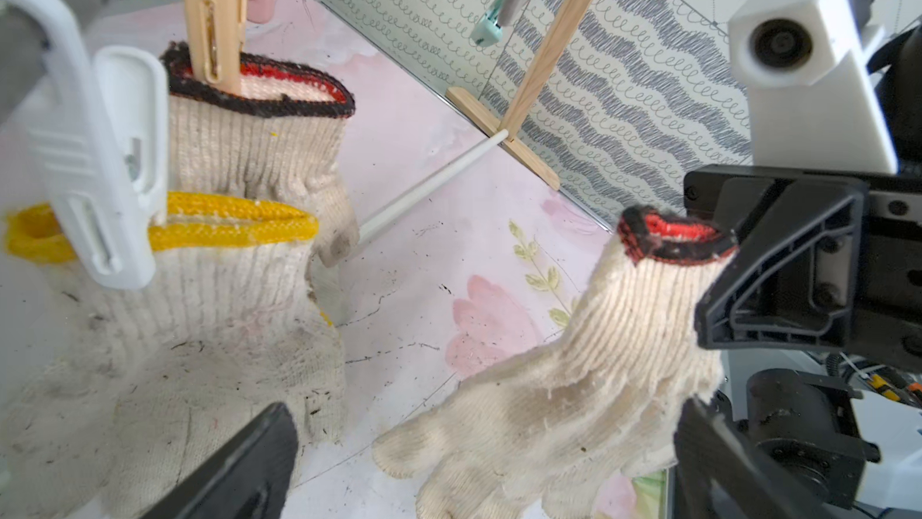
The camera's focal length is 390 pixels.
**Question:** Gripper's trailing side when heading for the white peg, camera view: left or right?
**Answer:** right

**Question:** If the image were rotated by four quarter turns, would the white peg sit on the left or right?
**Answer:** left

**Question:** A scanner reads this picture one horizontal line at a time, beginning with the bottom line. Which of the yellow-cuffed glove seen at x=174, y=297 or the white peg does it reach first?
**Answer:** the yellow-cuffed glove

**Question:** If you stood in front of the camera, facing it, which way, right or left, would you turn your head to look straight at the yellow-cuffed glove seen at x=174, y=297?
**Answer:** right

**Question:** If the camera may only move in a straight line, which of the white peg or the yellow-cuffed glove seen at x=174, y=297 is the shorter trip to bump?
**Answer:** the white peg

